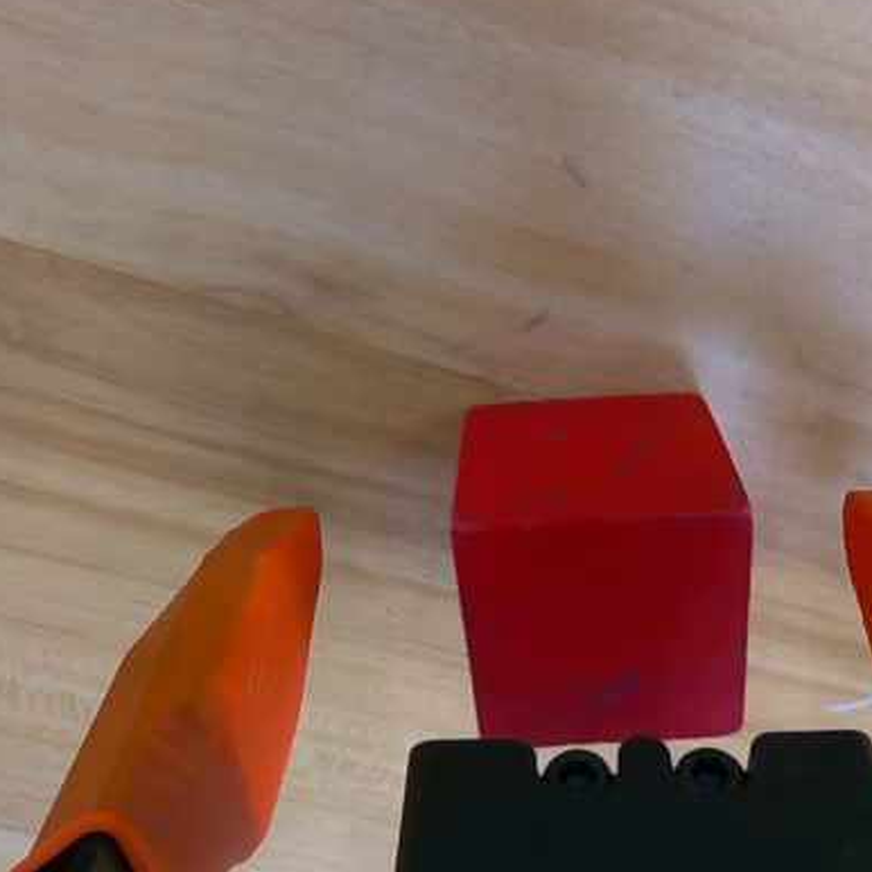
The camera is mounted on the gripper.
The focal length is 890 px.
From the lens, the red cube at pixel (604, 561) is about 4 inches away.
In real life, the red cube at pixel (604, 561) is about 2 inches long.
